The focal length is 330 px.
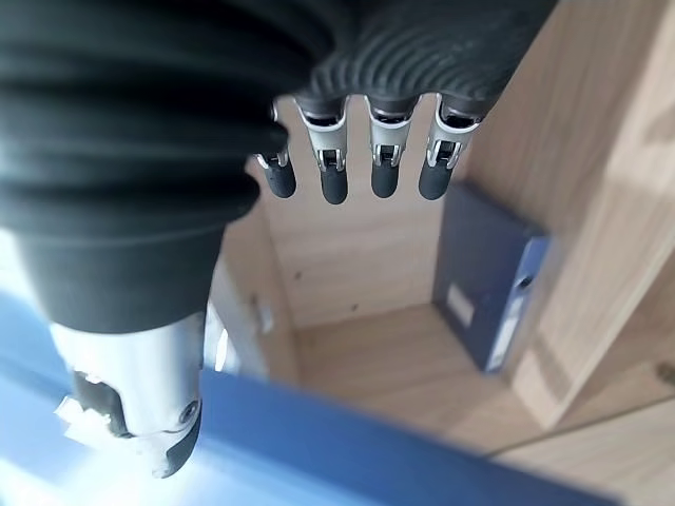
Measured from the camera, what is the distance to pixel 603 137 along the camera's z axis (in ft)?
1.155

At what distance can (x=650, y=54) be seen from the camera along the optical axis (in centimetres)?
29.3

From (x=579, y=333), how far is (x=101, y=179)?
1.731 ft

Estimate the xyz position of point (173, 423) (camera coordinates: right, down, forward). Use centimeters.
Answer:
(-3.8, 4.0, 8.7)

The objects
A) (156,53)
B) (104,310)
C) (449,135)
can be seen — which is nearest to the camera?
(156,53)

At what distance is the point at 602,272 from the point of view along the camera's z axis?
379mm

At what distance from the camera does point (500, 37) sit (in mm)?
67

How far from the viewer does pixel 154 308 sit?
6.5 centimetres

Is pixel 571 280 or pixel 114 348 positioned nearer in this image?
pixel 114 348

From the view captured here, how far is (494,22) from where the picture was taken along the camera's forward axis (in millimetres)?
62

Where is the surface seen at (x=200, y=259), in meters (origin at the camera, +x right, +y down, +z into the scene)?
(-0.024, -0.002, 0.067)

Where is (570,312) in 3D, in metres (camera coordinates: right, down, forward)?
(0.322, 0.054, 0.428)

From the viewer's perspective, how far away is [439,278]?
0.678 metres

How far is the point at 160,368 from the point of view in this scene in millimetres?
74

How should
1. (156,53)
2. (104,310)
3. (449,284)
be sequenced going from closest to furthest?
1. (156,53)
2. (104,310)
3. (449,284)

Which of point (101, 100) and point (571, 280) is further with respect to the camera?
point (571, 280)

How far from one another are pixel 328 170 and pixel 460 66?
0.114m

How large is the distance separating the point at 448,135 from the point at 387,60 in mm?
88

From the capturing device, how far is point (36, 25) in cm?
3.6

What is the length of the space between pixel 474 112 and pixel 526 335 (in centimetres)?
50.1

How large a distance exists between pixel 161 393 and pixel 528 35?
0.113 meters

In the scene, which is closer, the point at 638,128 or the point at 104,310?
the point at 104,310

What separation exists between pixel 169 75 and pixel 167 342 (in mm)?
51
